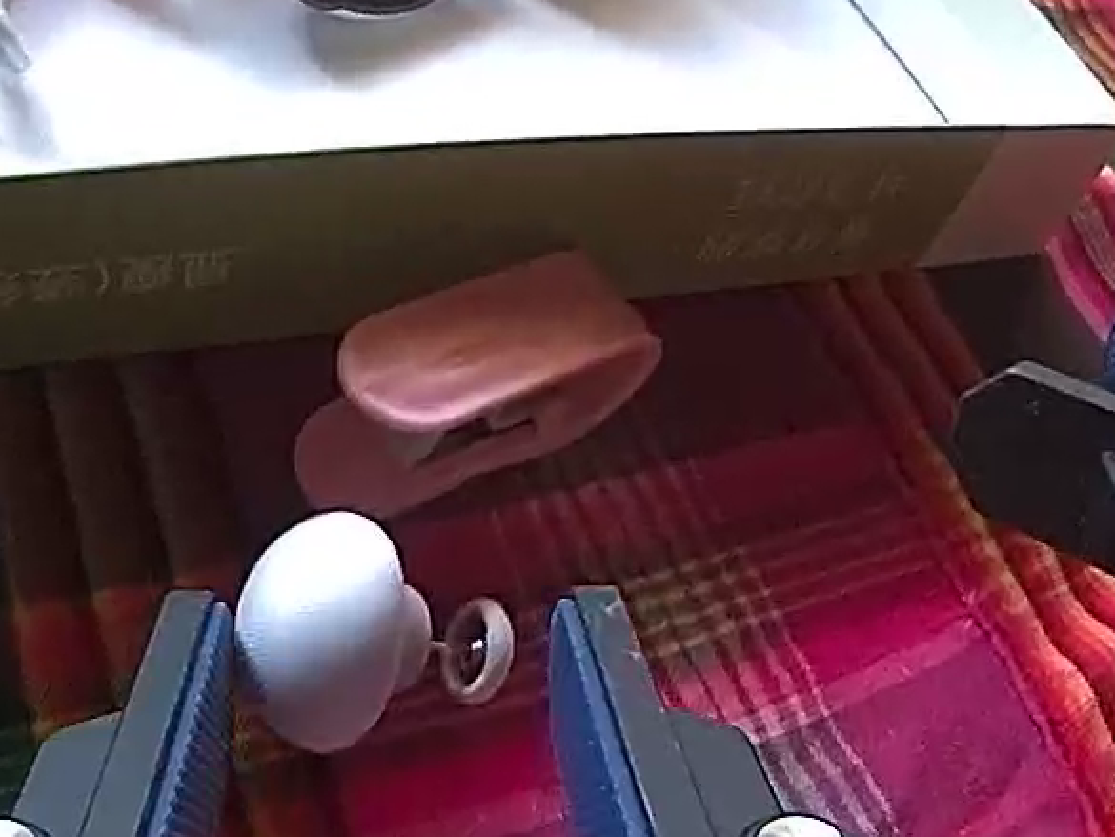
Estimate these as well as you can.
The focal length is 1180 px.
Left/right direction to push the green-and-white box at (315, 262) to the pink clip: right.
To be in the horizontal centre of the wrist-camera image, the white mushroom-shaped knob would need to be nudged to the right.
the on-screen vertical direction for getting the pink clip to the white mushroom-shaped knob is down
